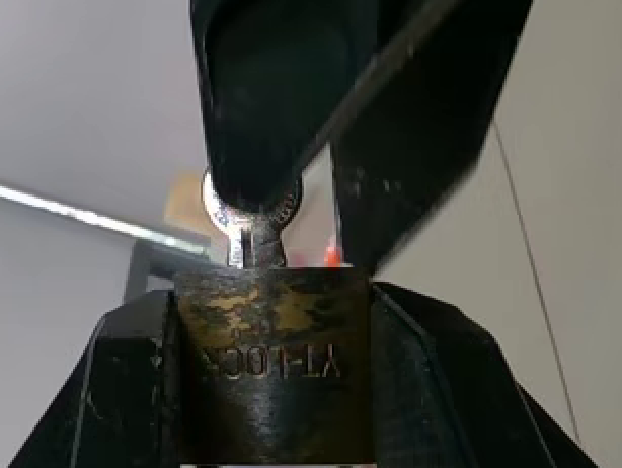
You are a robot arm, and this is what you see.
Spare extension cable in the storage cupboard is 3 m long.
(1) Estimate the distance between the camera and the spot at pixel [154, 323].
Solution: Around 85 mm
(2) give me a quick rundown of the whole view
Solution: Dark gripper jaws at the bottom are on either side of a worn metal block with YT-LOCK stamped on it, which appears upside down. A key sticks up from its top edge, with more dark gripper-like parts coming down from above. The background is pale and blurry.
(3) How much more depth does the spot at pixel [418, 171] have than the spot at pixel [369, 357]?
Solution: Around 23 mm
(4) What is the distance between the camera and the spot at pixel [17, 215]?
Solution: Around 1020 mm
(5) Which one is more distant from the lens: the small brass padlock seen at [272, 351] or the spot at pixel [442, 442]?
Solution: The small brass padlock seen at [272, 351]
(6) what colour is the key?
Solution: The key is silver.
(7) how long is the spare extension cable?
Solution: 3 m
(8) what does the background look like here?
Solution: Plain pale grey and off-white surfaces, with a bright strip running across the left side.
